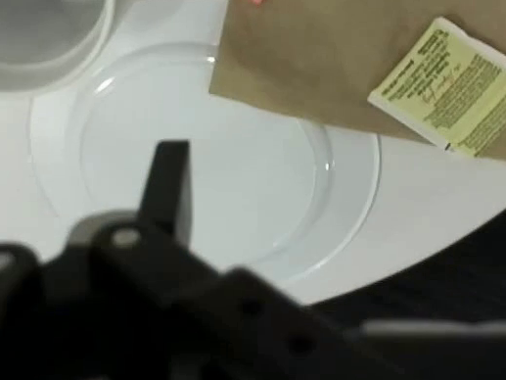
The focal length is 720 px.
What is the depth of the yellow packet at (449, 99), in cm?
35.0
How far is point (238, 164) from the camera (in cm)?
37.8
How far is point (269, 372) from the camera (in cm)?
8.1
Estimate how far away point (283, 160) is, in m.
0.375
